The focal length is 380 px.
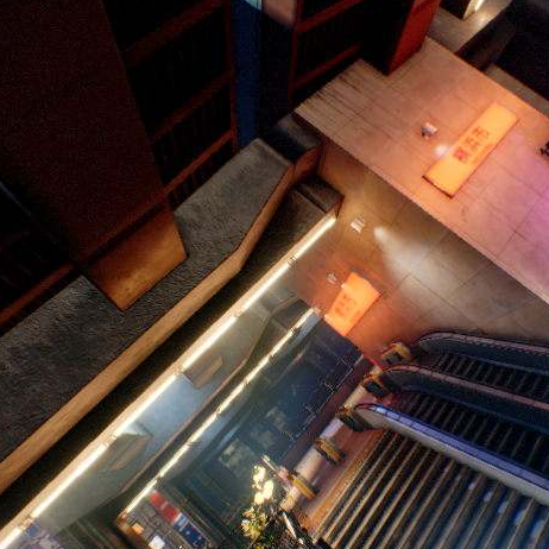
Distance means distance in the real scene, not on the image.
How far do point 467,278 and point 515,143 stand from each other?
493 cm

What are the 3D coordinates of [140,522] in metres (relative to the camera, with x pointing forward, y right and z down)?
(47.88, -16.78, 31.47)

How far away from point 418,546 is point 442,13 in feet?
61.3

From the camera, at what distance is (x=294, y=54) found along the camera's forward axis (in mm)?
10837

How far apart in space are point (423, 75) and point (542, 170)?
5.14 m

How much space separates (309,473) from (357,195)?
46.8 feet

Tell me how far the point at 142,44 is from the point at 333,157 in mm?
6651

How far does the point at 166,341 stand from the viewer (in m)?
10.7

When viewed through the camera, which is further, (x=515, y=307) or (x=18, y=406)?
(x=515, y=307)

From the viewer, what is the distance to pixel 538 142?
12338mm

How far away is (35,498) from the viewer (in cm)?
906

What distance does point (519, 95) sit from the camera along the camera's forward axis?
17.6m

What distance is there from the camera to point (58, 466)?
367 inches

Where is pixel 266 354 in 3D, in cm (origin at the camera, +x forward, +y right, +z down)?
(2473, -43, 530)

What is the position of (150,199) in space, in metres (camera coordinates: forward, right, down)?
(7.64, -2.34, -1.42)

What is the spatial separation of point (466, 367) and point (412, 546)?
20.3 feet

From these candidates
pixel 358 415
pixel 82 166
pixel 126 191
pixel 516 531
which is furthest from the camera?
pixel 358 415

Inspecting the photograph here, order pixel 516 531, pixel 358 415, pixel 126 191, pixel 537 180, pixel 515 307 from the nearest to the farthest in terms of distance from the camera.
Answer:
pixel 126 191
pixel 516 531
pixel 515 307
pixel 537 180
pixel 358 415

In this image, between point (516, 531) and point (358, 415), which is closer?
point (516, 531)

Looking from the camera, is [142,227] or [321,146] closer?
[142,227]

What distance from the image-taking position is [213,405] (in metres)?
23.3

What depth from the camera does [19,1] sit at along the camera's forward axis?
13.6ft

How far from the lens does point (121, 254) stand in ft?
26.6
